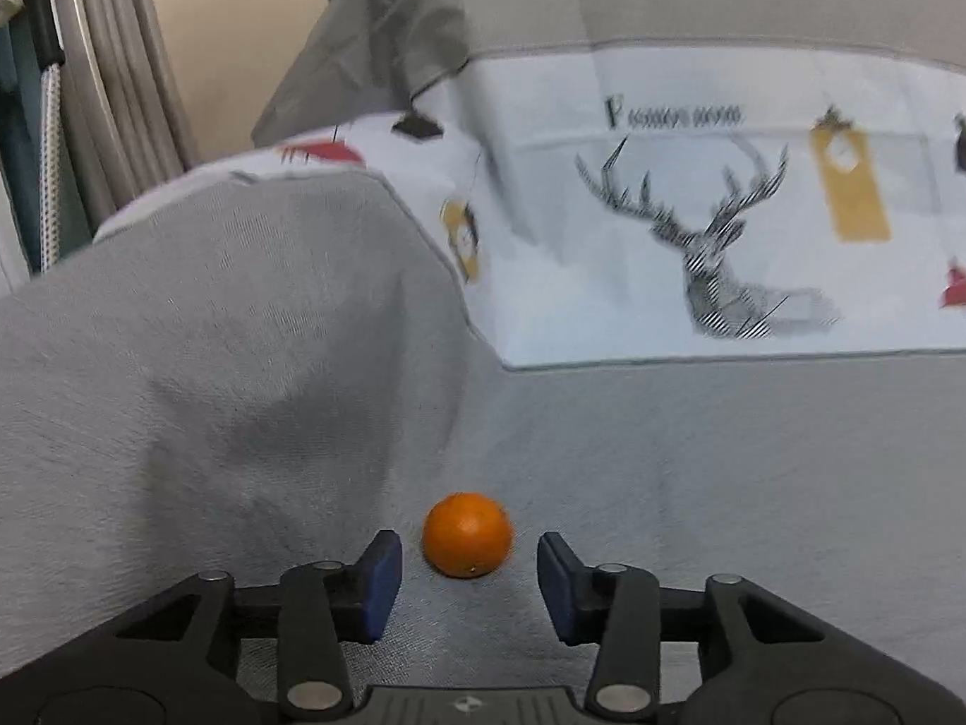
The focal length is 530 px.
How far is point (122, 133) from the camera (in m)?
0.55
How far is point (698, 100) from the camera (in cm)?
36.7
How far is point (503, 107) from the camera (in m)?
0.40
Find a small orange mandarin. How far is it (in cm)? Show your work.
Pixel: (466, 534)
Endpoints: (422, 536), (514, 536)
Apparent size = 514 − 422 = 92 px
True size ≈ 4.0 cm
Distance = focal length × true size ÷ apparent size = 530 × 4.0 ÷ 92 = 23.0 cm
